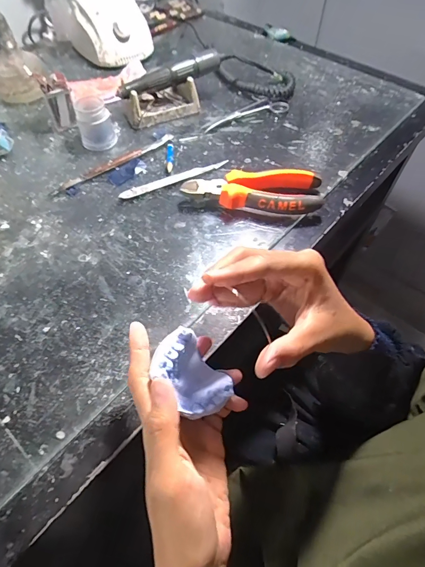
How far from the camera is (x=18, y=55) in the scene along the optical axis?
1.568 ft

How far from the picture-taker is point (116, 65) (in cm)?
55.2

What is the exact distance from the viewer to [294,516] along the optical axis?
29.2 centimetres

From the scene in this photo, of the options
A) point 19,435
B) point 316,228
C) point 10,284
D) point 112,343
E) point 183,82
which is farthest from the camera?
point 183,82

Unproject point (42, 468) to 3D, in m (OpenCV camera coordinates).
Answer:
(-0.122, 0.132, 0.249)

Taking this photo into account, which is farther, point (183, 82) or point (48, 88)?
point (183, 82)

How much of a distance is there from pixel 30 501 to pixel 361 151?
1.614ft

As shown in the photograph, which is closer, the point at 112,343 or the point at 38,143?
the point at 112,343

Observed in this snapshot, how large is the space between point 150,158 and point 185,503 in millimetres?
379

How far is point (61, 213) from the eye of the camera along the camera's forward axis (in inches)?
15.11

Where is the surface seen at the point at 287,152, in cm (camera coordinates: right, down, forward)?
(9.6, -16.7, 44.3)

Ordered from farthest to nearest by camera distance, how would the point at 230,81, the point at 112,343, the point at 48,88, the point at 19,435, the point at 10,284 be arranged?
the point at 230,81
the point at 48,88
the point at 10,284
the point at 112,343
the point at 19,435

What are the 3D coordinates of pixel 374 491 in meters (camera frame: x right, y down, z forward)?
(0.113, 0.144, 0.242)

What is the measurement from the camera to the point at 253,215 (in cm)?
38.6

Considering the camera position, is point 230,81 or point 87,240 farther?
point 230,81

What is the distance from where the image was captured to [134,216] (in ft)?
1.256

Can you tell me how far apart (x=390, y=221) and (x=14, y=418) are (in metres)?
0.925

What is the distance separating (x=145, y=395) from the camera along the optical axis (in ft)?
0.742

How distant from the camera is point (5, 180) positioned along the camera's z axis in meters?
0.414

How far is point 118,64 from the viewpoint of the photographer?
55.1cm

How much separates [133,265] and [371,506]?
0.904 feet

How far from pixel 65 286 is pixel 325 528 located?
0.294m

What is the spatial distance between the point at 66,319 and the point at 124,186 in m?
0.177
